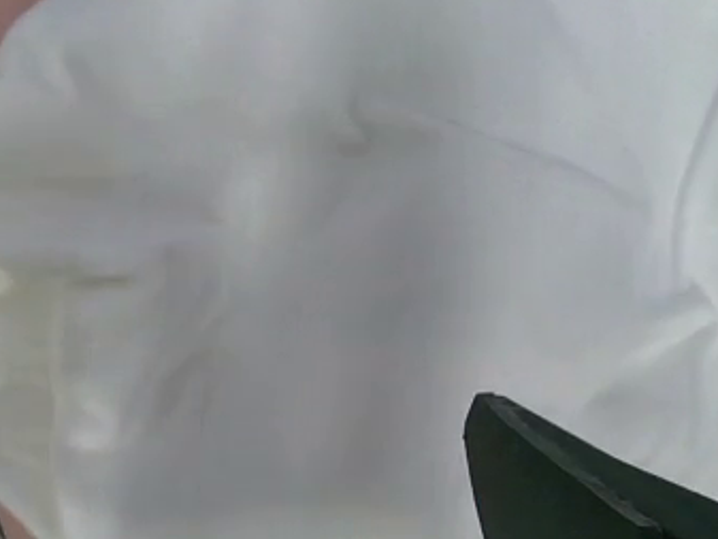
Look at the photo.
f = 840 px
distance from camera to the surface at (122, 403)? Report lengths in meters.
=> I'd estimate 0.173 meters.
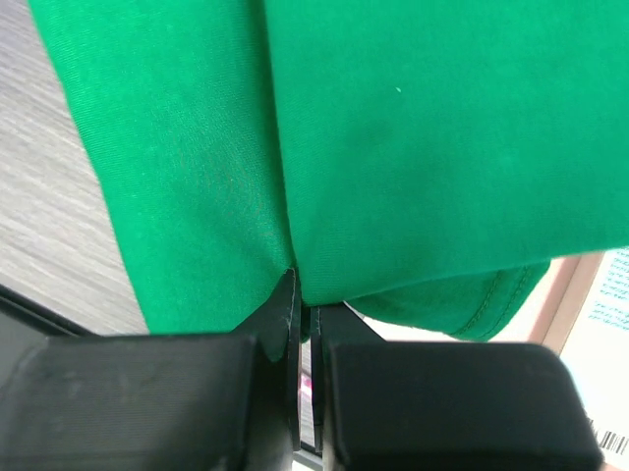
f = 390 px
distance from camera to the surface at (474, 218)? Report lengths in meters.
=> I'd estimate 0.131 meters.
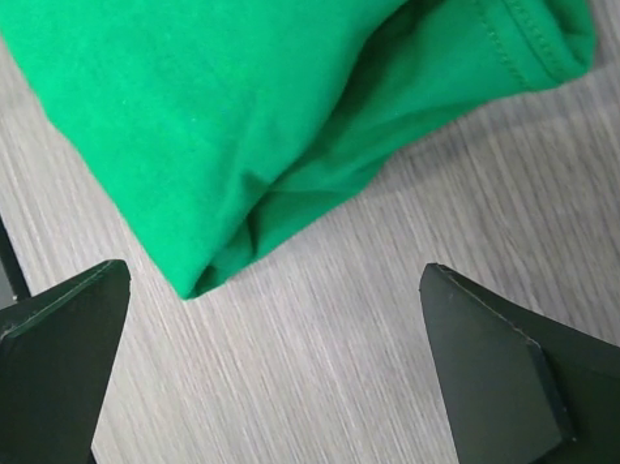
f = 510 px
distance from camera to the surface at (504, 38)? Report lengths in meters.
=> I'd estimate 0.124 meters.
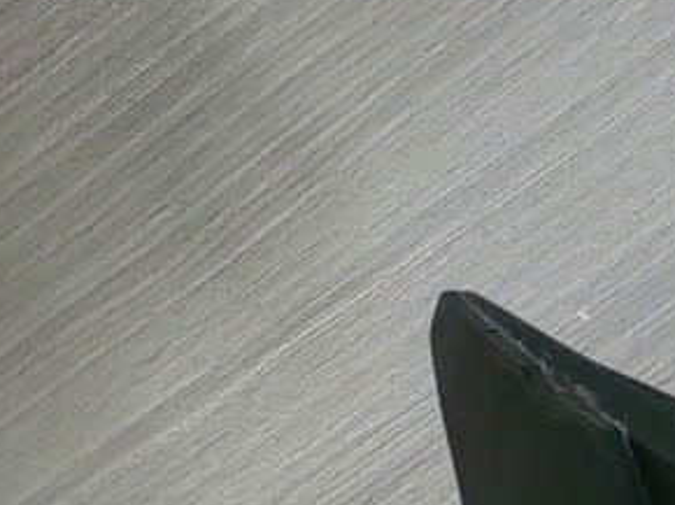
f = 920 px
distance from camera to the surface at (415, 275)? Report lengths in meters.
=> I'd estimate 0.316 meters.
